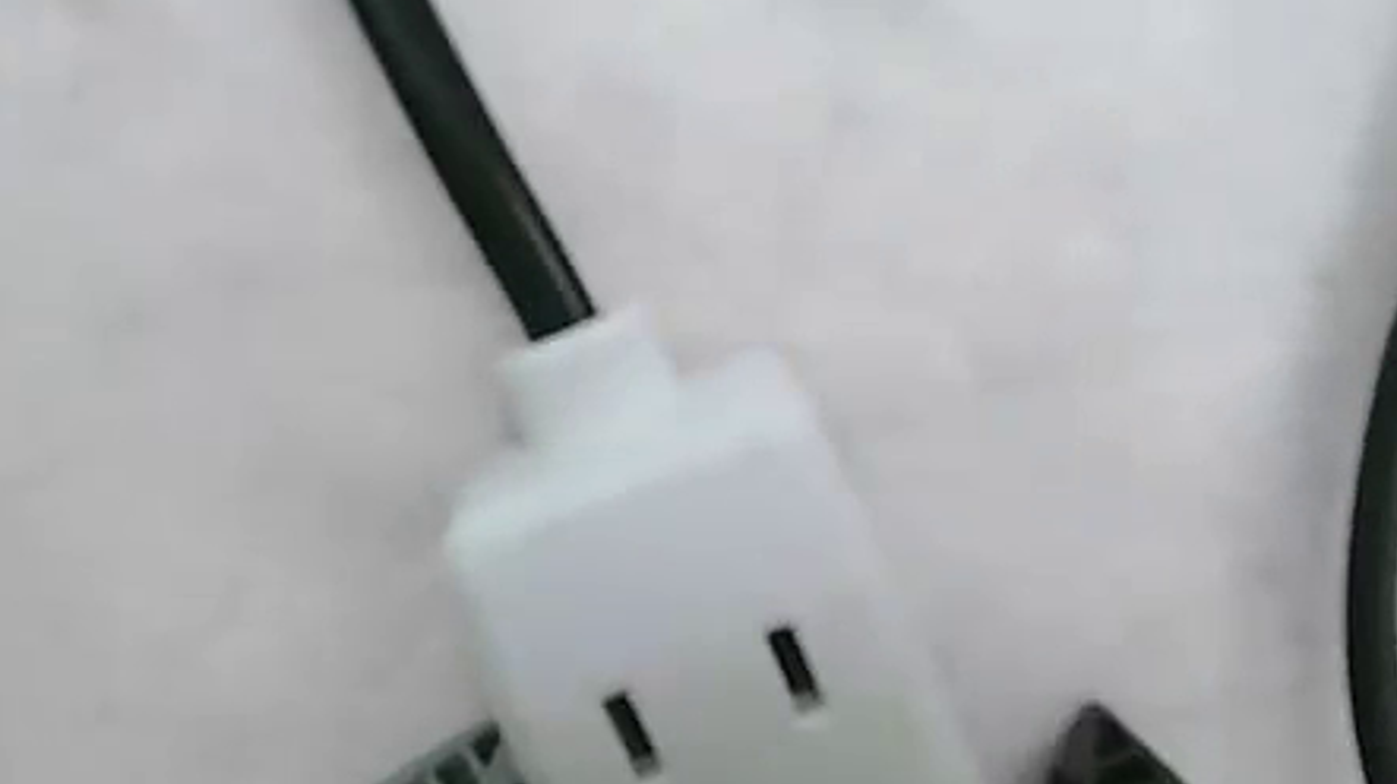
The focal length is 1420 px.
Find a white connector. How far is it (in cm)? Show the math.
Location: (722, 706)
Edges: (523, 774), (897, 606)
Size in pixels = sqrt((897 - 523)^2 + (774 - 606)^2) = 410 px
Actual size ≈ 3.2 cm
Distance from the camera = focal length * actual size / size in pixels = 1420 * 3.2 / 410 = 11.1 cm
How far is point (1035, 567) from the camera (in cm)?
12.3
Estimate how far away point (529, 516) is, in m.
0.107
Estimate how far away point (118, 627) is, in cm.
12.7
